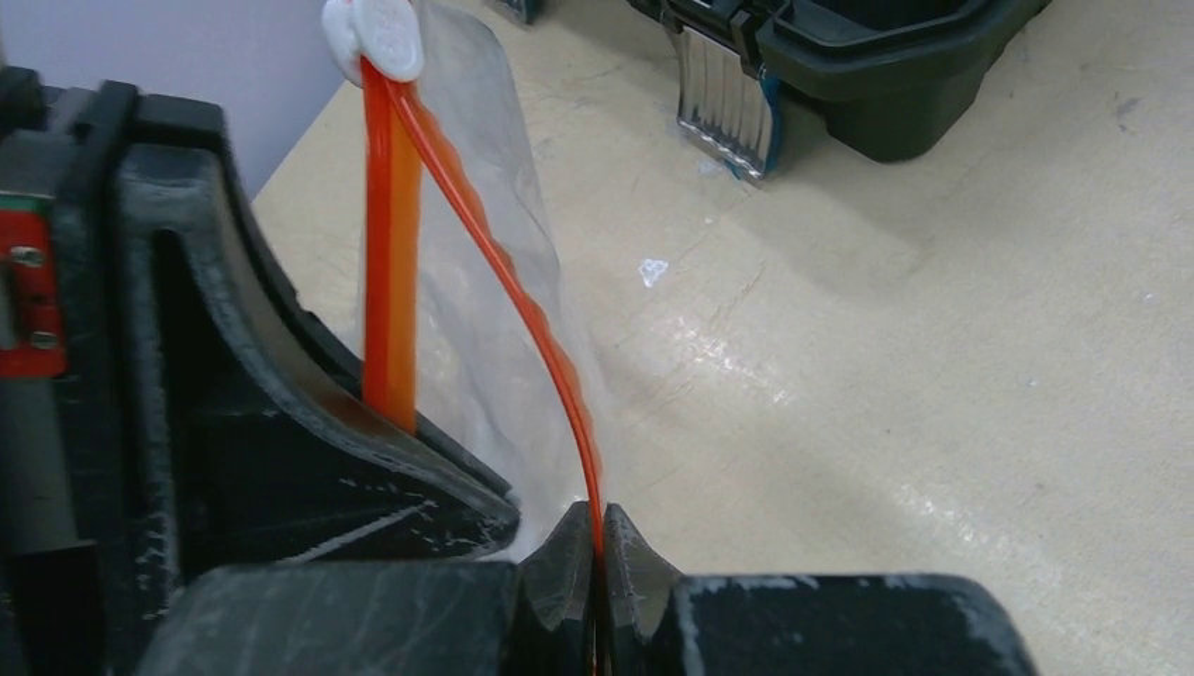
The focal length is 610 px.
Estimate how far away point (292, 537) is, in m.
0.124
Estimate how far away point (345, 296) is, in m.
0.437
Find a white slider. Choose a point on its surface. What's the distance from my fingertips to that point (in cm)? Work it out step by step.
Where the fingertips would meet: pixel (598, 497), depth ~ 14.6 cm
White slider: pixel (371, 27), depth ~ 9.8 cm
Forward = object depth - fingertip depth = 9.8 - 14.6 = -4.8 cm
Right of the fingertips ~ -3.6 cm
Down from the fingertips ~ -8.7 cm
Straight-line distance = sqrt(forward**2 + right**2 + down**2) = sqrt((-4.8)**2 + (-3.6)**2 + (-8.7)**2) = 10.6 cm
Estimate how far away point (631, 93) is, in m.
0.385
